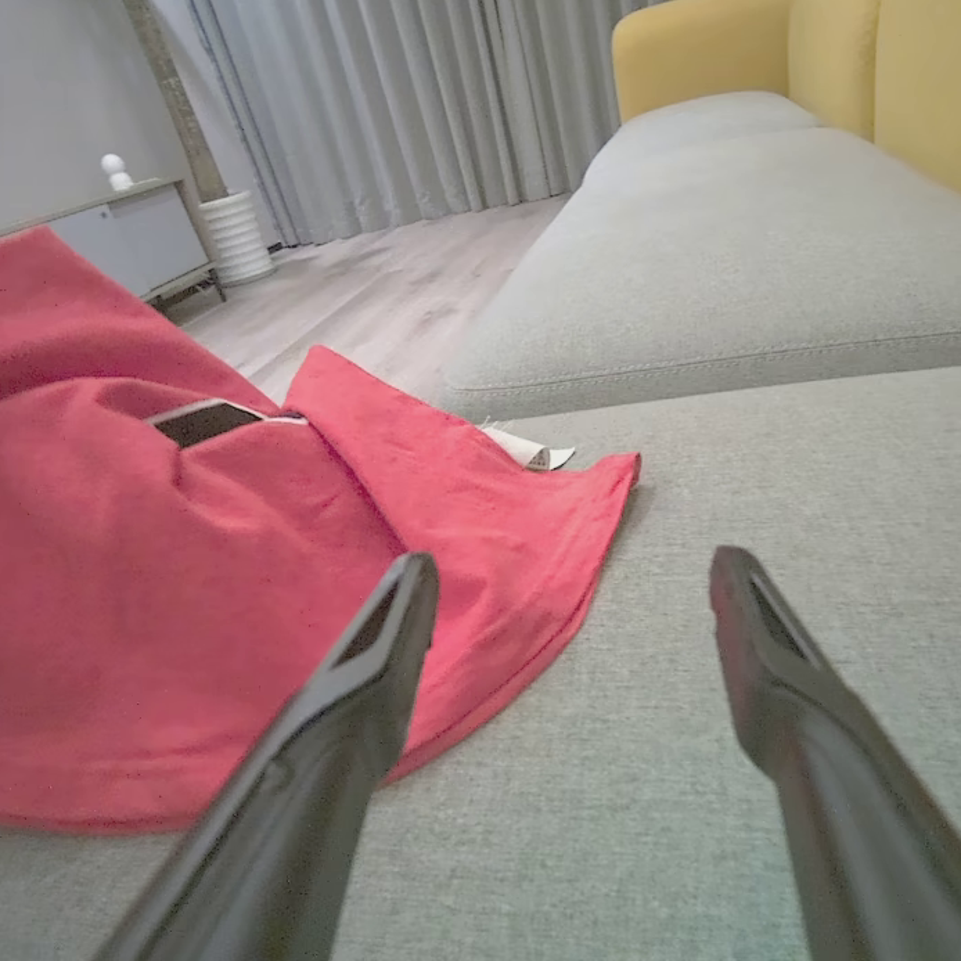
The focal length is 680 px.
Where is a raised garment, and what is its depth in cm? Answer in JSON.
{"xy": [92, 586], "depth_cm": 21.1}
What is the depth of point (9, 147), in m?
2.285
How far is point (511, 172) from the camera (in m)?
3.349
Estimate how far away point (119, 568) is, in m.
0.211
